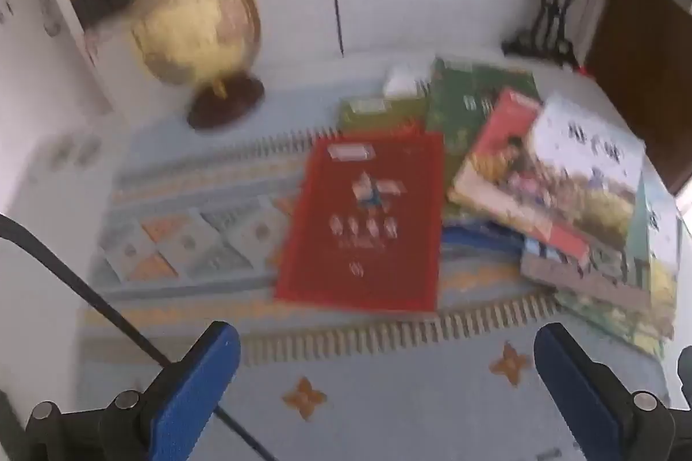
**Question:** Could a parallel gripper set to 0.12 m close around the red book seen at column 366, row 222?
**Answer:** No.

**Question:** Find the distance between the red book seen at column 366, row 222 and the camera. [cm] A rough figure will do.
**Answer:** 38 cm.

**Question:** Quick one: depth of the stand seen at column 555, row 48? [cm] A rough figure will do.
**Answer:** 55 cm.

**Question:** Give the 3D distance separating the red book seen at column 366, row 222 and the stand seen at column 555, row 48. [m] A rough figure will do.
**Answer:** 0.51 m.

